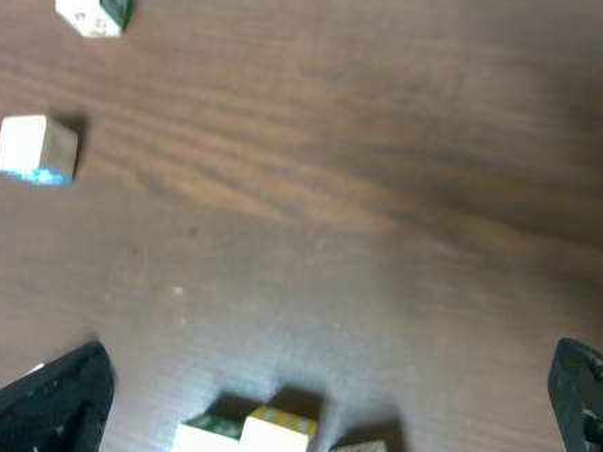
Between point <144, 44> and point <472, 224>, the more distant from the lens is point <144, 44>.
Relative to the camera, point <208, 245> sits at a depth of 26 cm.
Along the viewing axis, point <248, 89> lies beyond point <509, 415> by 7 cm.
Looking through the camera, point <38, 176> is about 27 cm away.
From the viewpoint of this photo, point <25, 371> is 27 cm away.
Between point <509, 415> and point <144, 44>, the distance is 31 cm.
